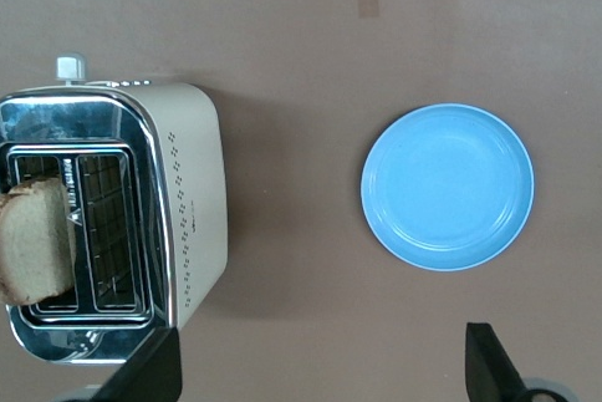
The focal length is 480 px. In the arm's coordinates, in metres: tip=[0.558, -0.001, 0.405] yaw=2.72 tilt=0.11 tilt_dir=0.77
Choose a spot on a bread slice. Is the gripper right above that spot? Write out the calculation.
Bread slice: at (24, 239)
Spot straight below the gripper: (362, 140)
Offset right in the image ≈ -0.266 m
Offset up in the image ≈ -0.042 m
Image right, in the arm's axes = (cos(yaw), sin(yaw)) = (cos(2.72), sin(2.72)) = (-0.912, 0.409)
Image up, in the arm's axes = (-sin(yaw), cos(yaw)) = (-0.409, -0.912)
Move = offset right × image right + offset up × image up = -0.266 × (-0.912, 0.409) + (-0.042) × (-0.409, -0.912) = (0.260, -0.070) m
Goal = tip + move = (0.558, -0.001) + (0.260, -0.070) = (0.818, -0.071) m
Length of the move = √(0.260² + (-0.070)²) = 0.269 m
Lined up (within 0.02 m)? 0.269 ≥ 0.02, so no
